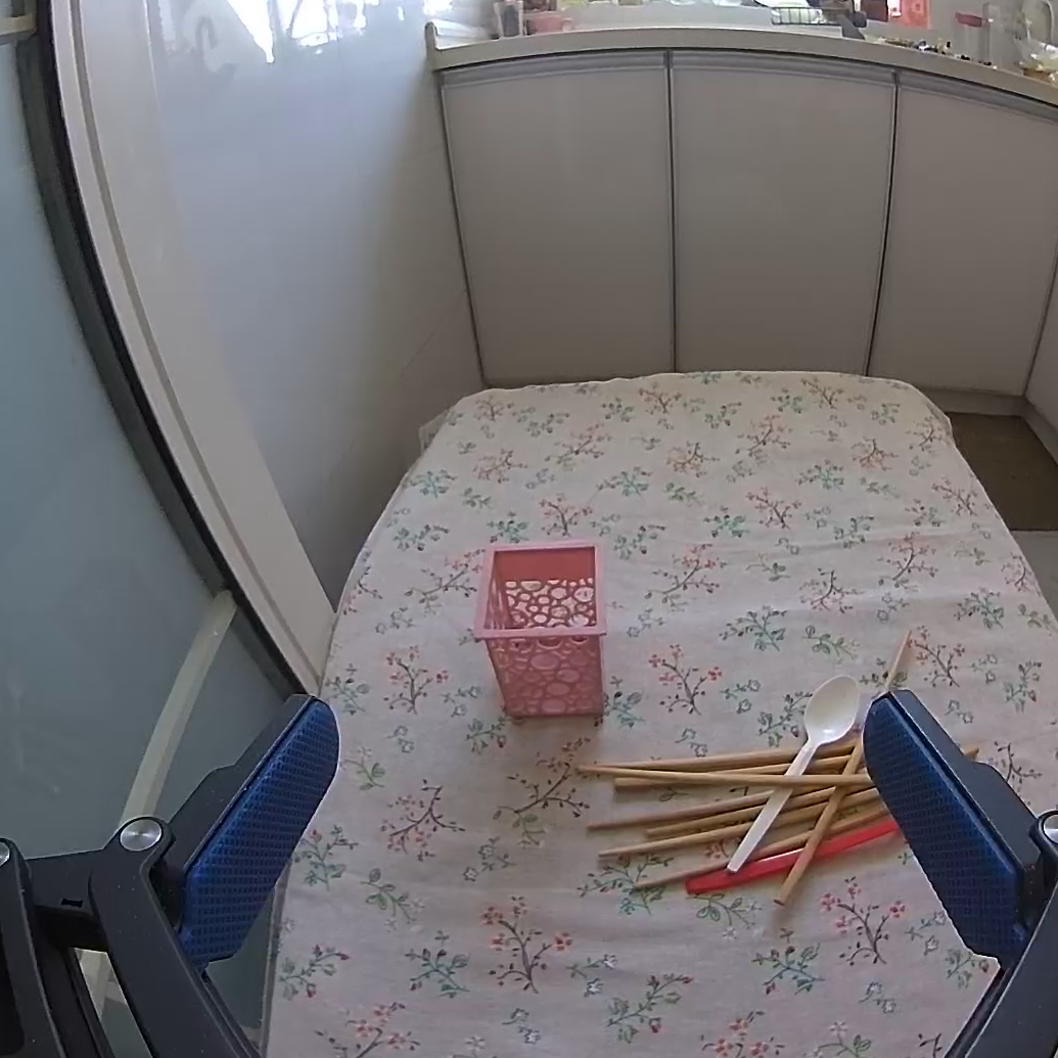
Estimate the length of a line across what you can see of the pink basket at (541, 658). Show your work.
True size ≈ 11.8 cm
Edges: (537, 545), (542, 715)
Size in pixels = √((542 − 537)² + (715 − 545)²) = 170 px
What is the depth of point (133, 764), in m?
0.250
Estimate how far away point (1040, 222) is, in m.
0.922
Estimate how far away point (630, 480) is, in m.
0.629
